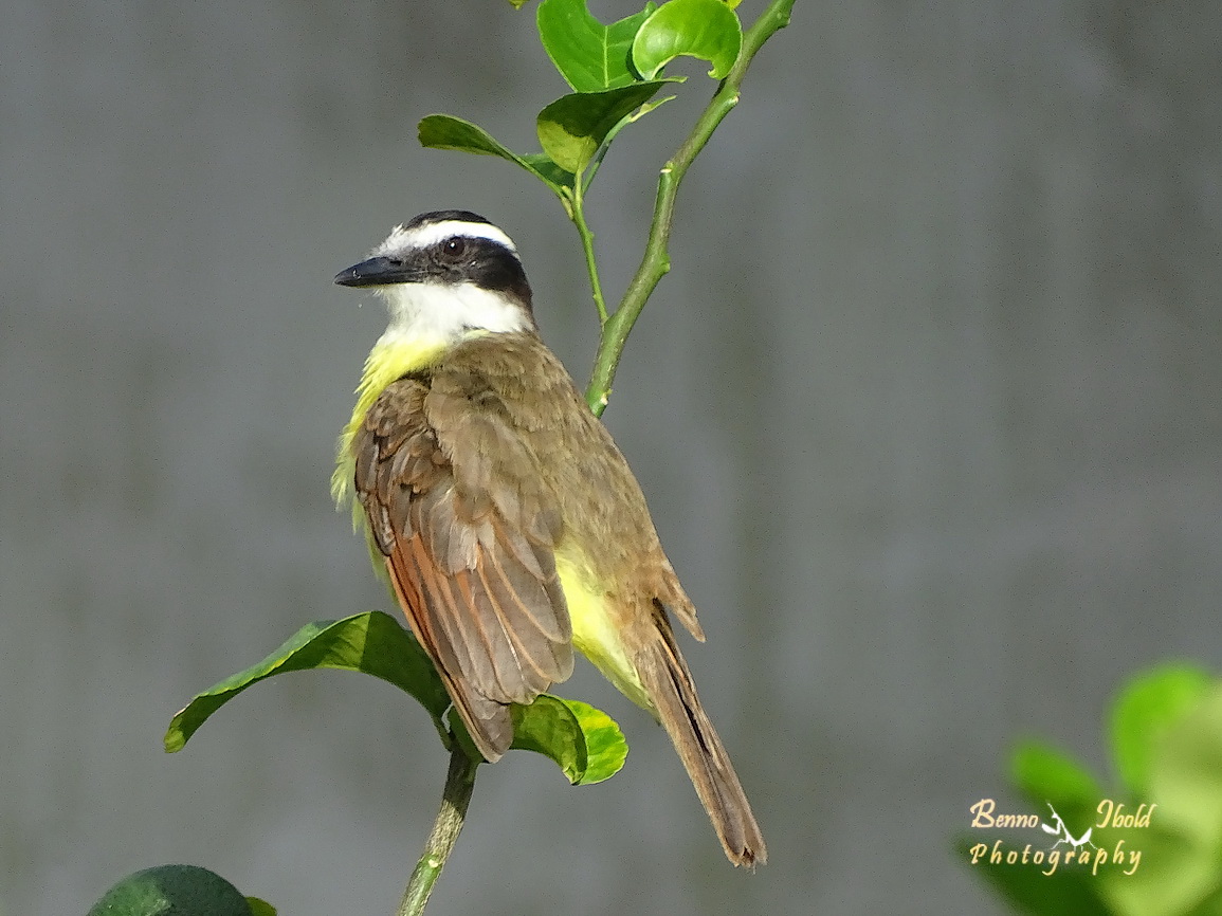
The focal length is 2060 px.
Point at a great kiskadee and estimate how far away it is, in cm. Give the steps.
Pixel: (513, 508)
Endpoints: (381, 244), (733, 860)
Size in the image = √((733 - 381)² + (860 - 244)²) = 709 px
Actual size ≈ 20.0 cm
Depth = focal length · actual size / size in the image = 2060 · 20.0 / 709 = 58.1 cm
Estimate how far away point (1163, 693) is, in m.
0.305
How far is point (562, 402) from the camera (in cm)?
60.5
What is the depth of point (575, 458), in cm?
58.8
